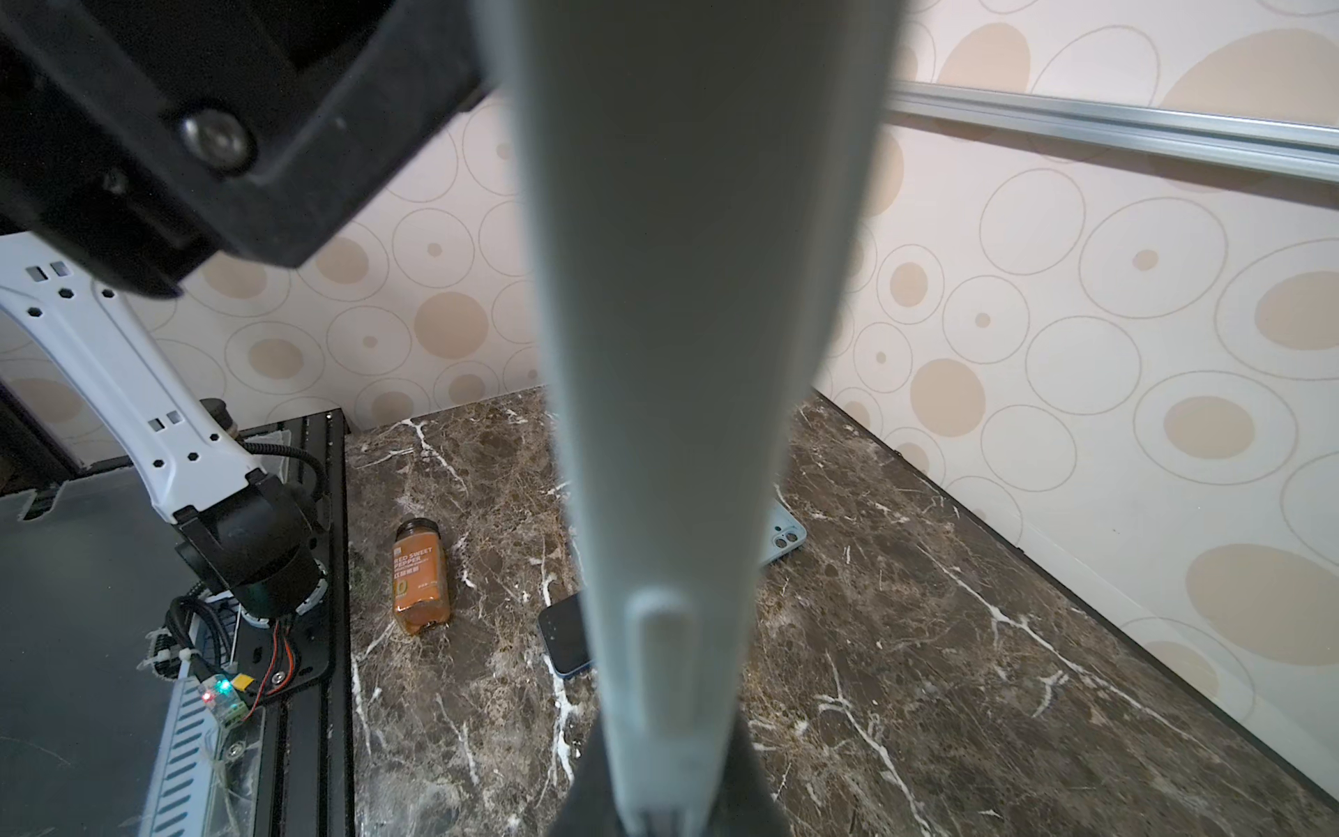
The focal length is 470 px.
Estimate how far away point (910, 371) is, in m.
0.698
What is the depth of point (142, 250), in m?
0.081
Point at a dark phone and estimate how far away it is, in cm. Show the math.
Pixel: (560, 617)
Edge pixels: (556, 602), (570, 676)
Size in the image = sqrt((570 - 556)^2 + (676 - 602)^2) = 75 px
Real size ≈ 6.9 cm
Distance from the camera = focal length * real size / size in the image = 470 * 6.9 / 75 = 43.2 cm
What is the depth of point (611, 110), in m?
0.027
